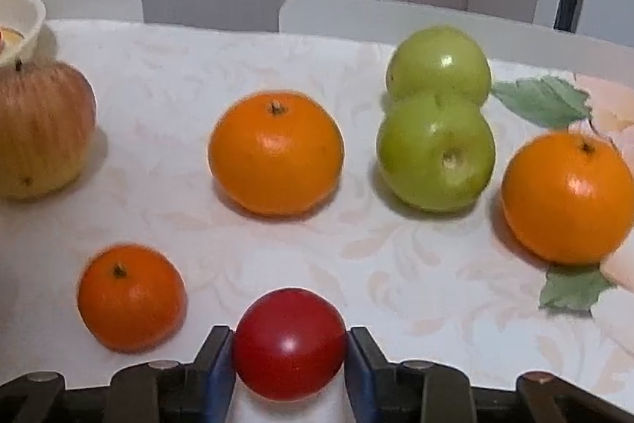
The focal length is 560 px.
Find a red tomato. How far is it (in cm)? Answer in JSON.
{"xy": [288, 343], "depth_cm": 13.1}
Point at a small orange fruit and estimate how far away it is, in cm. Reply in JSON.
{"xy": [569, 192], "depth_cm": 19.9}
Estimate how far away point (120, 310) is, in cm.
17.9
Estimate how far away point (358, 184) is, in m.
0.261
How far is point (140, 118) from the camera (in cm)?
30.2
